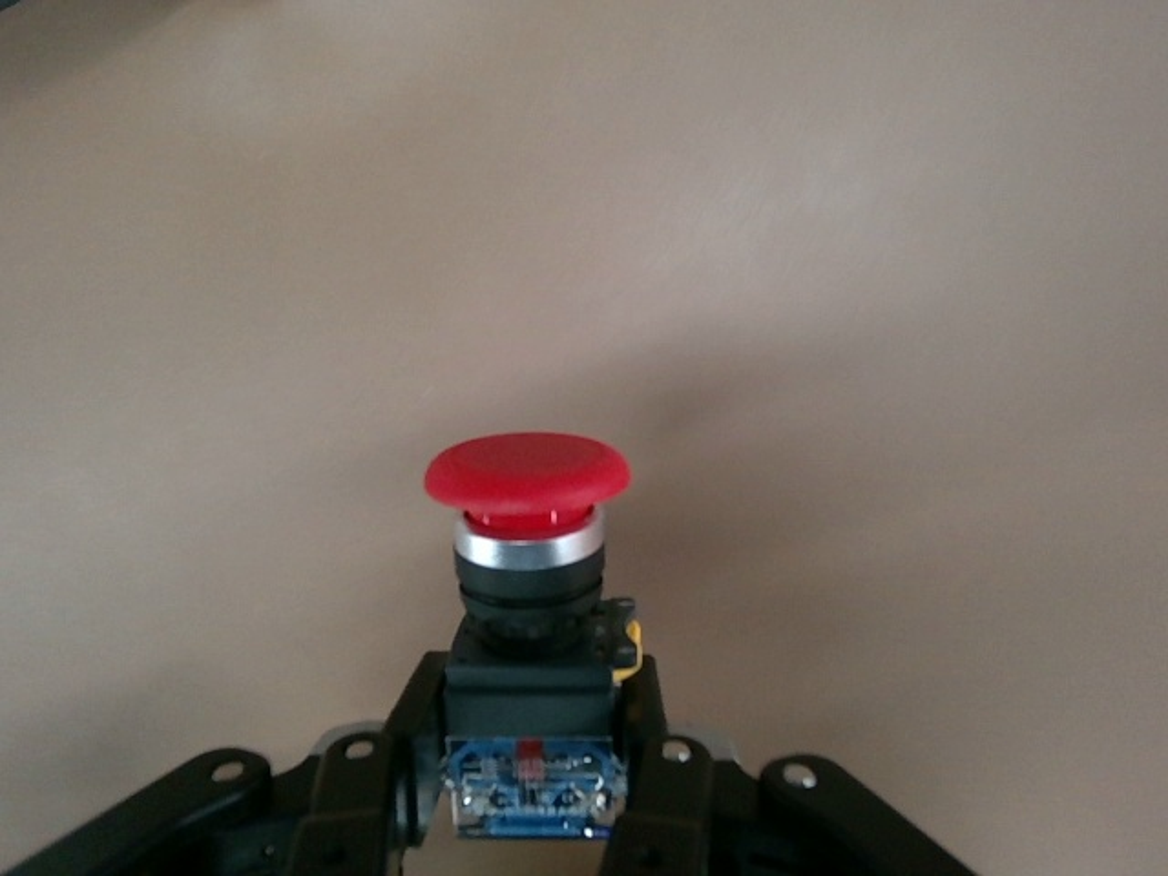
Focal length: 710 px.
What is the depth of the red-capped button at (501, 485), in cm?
13.2
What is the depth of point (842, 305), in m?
0.351
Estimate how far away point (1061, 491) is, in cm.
35.1
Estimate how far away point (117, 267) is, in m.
0.407
